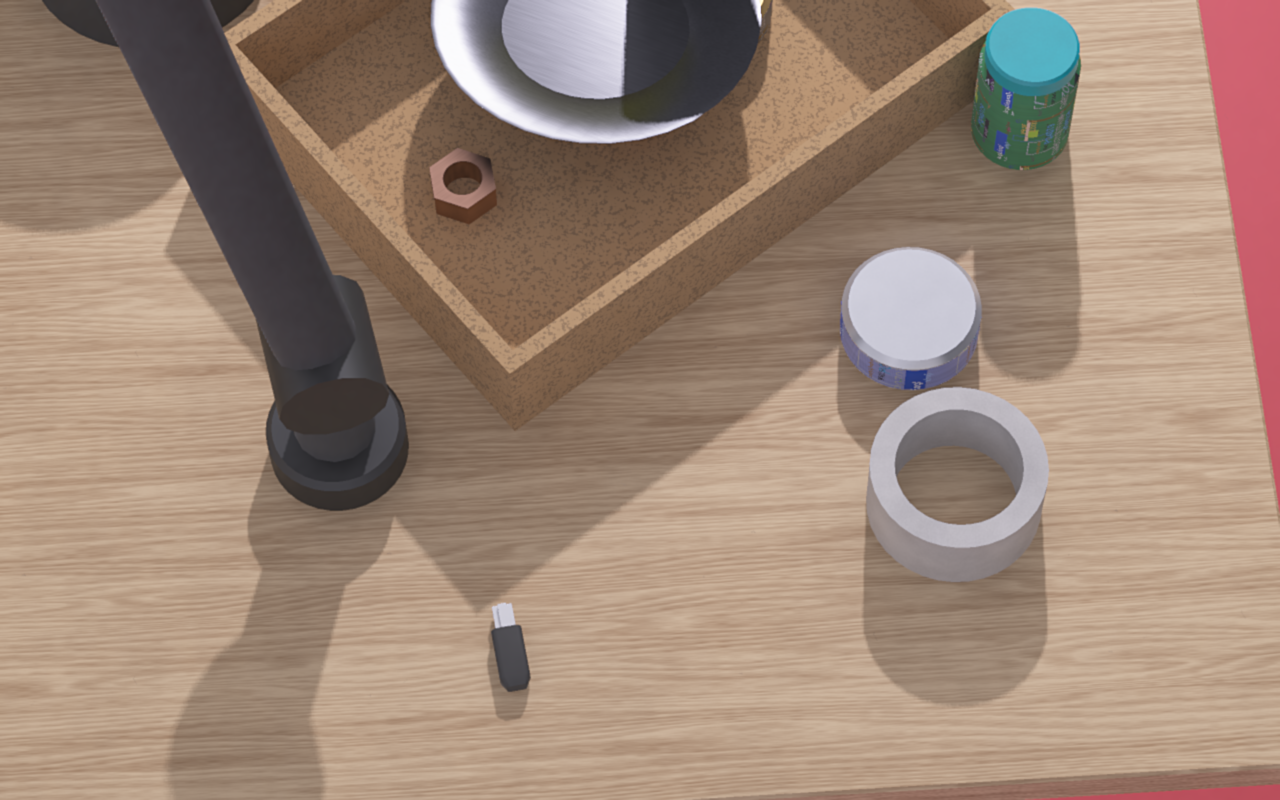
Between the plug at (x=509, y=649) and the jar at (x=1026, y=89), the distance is 0.5 m.
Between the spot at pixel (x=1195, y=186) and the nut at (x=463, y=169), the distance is 0.5 m.
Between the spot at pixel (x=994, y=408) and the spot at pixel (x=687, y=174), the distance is 0.3 m.
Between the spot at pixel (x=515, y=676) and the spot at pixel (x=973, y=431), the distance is 0.3 m.
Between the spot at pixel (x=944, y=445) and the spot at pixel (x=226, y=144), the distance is 0.6 m.
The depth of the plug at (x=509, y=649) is 2.1 m.
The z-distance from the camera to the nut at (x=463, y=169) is 2.2 m.
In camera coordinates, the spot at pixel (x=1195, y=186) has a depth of 2.2 m.
